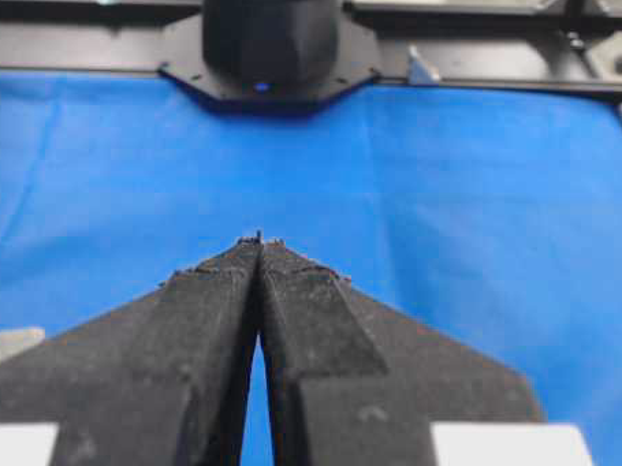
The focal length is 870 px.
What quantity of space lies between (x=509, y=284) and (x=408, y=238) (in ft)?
0.25

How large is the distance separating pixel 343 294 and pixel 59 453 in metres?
0.06

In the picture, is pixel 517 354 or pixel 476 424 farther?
pixel 517 354

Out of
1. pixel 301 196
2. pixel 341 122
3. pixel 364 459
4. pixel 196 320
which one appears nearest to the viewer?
pixel 364 459

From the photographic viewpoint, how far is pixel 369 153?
0.70 metres

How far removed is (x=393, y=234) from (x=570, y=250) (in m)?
0.12

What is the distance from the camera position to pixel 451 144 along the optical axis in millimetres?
716

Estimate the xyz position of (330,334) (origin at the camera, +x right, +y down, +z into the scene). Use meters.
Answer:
(0.002, 0.013, 0.109)

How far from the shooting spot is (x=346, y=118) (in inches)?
29.17

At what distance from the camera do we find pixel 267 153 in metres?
0.69

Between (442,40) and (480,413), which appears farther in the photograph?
(442,40)

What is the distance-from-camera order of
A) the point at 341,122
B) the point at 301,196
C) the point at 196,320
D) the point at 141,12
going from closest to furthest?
the point at 196,320 → the point at 301,196 → the point at 341,122 → the point at 141,12

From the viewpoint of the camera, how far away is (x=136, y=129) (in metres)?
0.71

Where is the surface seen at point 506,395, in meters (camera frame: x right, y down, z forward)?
(0.020, 0.016, 0.089)

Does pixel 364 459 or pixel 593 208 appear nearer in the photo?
pixel 364 459

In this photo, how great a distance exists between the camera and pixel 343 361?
10.0 centimetres

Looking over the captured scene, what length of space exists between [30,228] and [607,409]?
384 millimetres

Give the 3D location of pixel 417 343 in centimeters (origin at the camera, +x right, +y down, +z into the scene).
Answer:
(1.3, 1.3, 10.5)

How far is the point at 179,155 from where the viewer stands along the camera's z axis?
67.8cm

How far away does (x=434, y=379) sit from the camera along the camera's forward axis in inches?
3.62

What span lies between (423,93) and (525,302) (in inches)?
11.26

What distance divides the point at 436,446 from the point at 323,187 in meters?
0.57

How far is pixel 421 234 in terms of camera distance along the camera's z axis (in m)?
0.61
